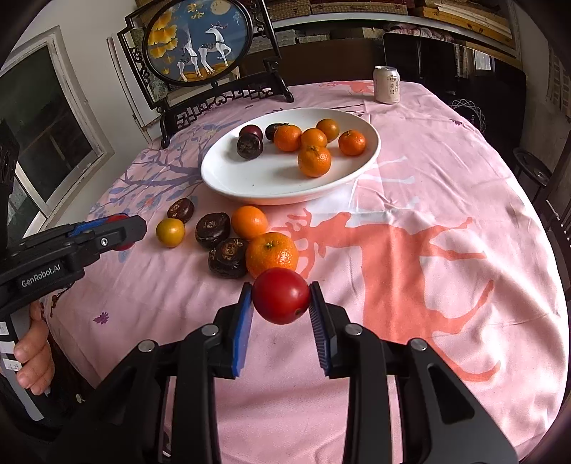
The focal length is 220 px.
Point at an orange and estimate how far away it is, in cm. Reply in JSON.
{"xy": [268, 250], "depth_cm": 17.7}
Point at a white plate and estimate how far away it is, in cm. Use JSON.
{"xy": [268, 179], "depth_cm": 28.2}
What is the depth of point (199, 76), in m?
0.464
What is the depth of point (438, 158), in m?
0.244
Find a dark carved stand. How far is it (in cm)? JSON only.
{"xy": [258, 86], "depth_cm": 52.9}
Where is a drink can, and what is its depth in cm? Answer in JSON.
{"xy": [385, 76], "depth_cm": 35.6}
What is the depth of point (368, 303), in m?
0.160
